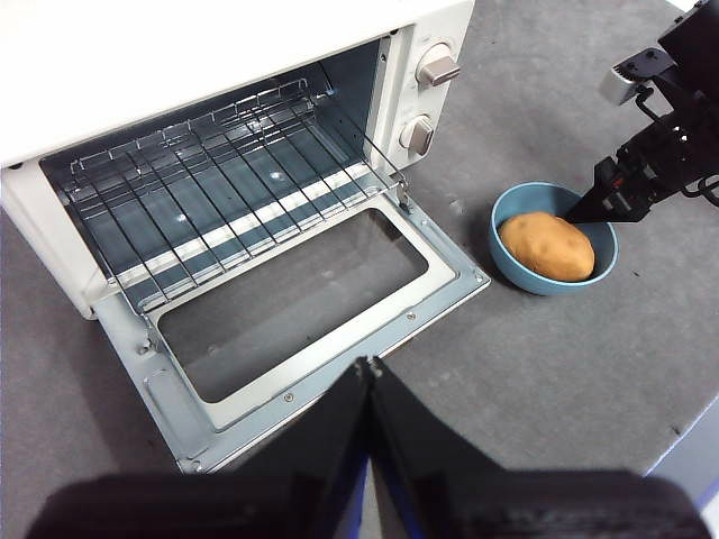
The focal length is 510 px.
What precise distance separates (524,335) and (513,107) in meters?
0.34

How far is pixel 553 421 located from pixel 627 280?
18.8 centimetres

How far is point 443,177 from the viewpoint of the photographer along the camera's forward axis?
58.7 centimetres

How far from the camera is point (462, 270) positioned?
46.1 centimetres

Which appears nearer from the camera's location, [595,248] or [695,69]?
[695,69]

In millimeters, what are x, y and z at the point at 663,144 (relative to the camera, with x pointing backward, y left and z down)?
(-403, -233, -99)

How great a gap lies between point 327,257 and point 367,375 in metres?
0.40

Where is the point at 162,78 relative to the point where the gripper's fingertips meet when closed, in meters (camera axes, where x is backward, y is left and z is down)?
(-0.184, 0.124, -0.145)

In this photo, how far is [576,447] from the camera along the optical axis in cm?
43.2

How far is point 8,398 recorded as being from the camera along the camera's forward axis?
402 mm

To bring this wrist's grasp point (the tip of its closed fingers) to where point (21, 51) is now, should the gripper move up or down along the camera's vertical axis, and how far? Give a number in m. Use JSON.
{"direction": "up", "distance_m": 0.161}

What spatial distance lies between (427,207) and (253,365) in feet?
0.83

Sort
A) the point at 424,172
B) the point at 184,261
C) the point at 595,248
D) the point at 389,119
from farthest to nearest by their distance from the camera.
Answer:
the point at 424,172
the point at 595,248
the point at 389,119
the point at 184,261

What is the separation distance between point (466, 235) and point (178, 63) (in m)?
0.33

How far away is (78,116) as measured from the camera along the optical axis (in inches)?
11.17

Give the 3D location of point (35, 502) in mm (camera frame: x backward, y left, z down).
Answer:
(-365, 238, 167)

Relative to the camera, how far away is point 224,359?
44.0 centimetres

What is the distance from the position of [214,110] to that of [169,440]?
337 mm

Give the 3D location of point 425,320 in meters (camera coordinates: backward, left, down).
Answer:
(-0.428, -0.048, 0.043)

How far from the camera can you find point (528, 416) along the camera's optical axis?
1.451 feet

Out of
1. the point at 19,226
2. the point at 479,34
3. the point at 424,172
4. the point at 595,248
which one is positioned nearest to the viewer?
the point at 19,226

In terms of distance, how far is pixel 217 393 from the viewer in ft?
1.39

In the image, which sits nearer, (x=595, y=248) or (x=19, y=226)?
(x=19, y=226)

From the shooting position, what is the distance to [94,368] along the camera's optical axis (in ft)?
1.39

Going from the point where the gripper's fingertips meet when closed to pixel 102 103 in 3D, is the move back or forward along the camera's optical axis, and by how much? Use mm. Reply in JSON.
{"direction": "forward", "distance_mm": 167}

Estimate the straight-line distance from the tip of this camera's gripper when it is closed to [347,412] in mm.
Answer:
26

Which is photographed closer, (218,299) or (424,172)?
(218,299)
